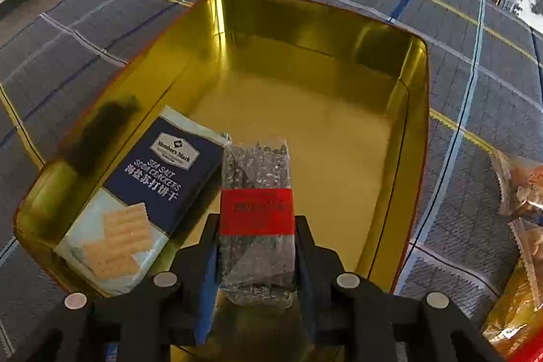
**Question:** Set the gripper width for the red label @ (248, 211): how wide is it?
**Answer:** 17 millimeters

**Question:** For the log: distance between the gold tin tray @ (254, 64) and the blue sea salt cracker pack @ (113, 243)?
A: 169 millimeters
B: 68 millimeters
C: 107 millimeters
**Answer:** A

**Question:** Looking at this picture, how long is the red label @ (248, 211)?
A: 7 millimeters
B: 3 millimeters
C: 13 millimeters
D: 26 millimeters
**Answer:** D

